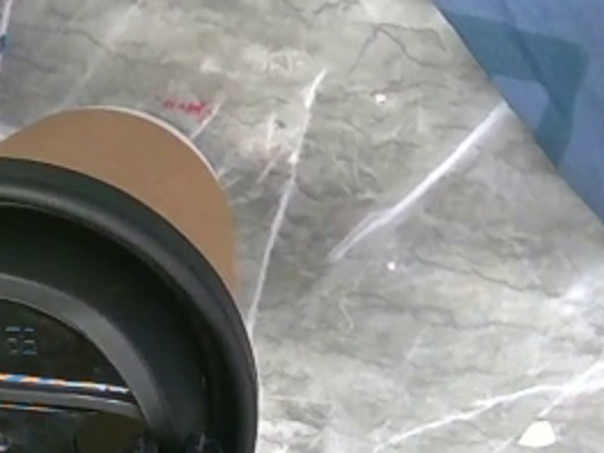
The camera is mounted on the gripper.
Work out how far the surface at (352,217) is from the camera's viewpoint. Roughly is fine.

Looks like 239 mm.

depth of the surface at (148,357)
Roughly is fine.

About 130 mm.

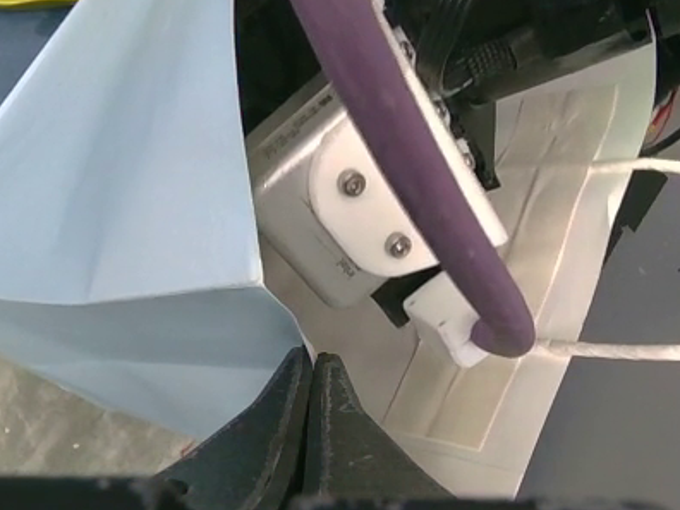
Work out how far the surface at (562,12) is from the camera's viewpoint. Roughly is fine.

Looks like 181 mm.

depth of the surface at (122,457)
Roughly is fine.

About 364 mm.

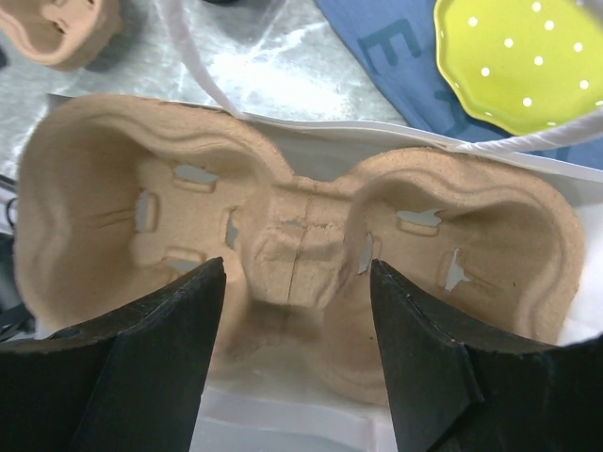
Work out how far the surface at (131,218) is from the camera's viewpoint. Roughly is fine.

Looks like 171 mm.

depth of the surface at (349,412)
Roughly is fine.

About 150 mm.

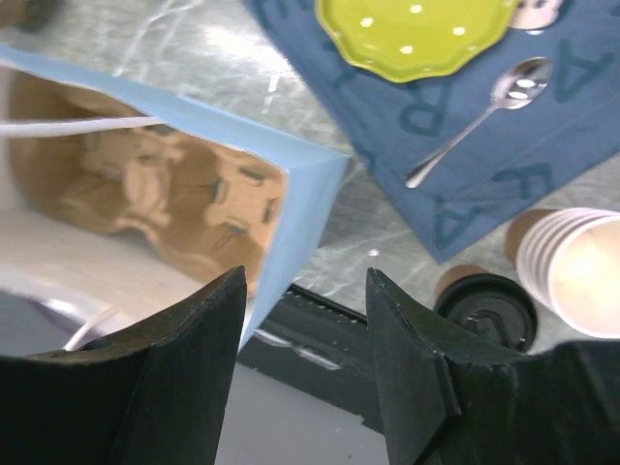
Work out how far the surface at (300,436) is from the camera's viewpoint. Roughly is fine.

Looks like 486 mm.

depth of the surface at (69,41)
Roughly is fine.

About 448 mm.

